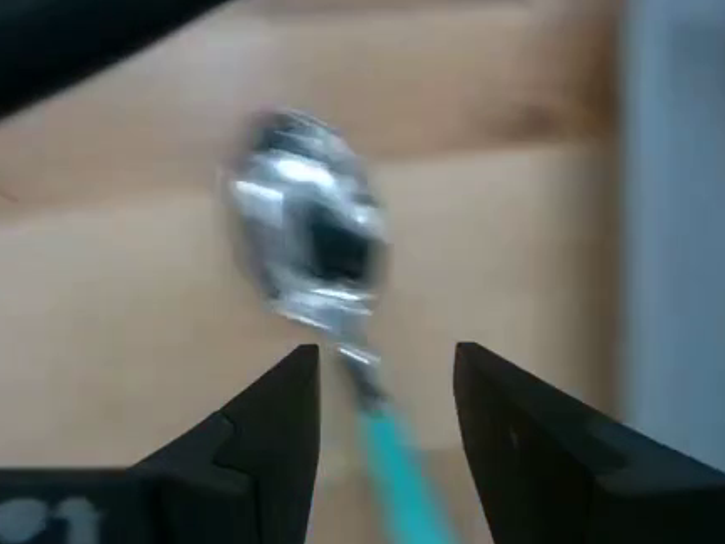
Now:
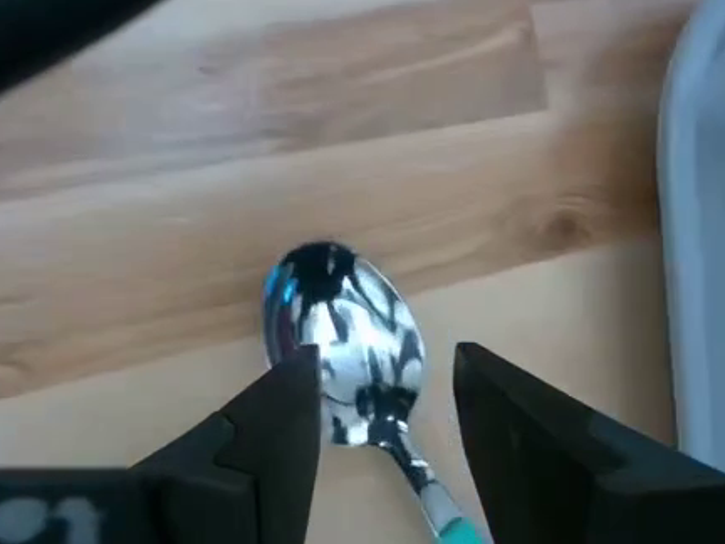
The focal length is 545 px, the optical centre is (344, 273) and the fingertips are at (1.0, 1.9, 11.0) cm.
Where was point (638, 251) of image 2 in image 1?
[606, 150]
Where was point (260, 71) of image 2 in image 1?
out of view
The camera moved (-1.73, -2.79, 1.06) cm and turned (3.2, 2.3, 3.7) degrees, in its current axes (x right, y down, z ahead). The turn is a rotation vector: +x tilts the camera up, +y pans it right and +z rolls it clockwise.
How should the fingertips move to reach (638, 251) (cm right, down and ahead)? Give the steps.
Match in image 1: (606, 150)
Lens distortion: small
With the camera's turn undone = (606, 150) rotated by (-3.2, -2.3, -3.7) degrees = (570, 168)
Shift in y = 168 - 251 = -83 px
Pixels from centre = 168 - 273 = -105 px
Depth = (focal length * move down - pixels from centre * move ahead) / shift = (545 * (-2.79) - (-105) * 1.06) / (-83) = (-1520.55 - (-111.3)) / (-83) = -1409.25 / (-83) = 17.0 cm
Right of the camera = (x - centre x) * depth / focal length = (638 - 344) * 17.0 / 545 = 9.2 cm
Down from the camera = (y - centre y) * depth / focal length = (251 - 273) * 17.0 / 545 = -0.7 cm
Offset = (right, down, depth) - fingertips = (9.2, -0.7, 17.0) - (1.0, 1.9, 11.0) = (8.2, -2.6, 6.0) cm
Would the fingertips close on that exact spot? no
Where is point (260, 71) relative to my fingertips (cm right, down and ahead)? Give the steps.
Match in image 1: out of view, so can't triangulate
Depth by eye: about 14.1 cm
Right of the camera = (x - centre x) * depth / focal length = (260 - 344) * 14.1 / 545 = -2.2 cm
Down from the camera = (y - centre y) * depth / focal length = (71 - 273) * 14.1 / 545 = -5.2 cm
Offset = (right, down, depth) - fingertips = (-2.2, -5.2, 14.1) - (1.0, 1.9, 11.0) = (-3.2, -7.1, 3.1) cm
Would the fingertips close on that exact spot? no
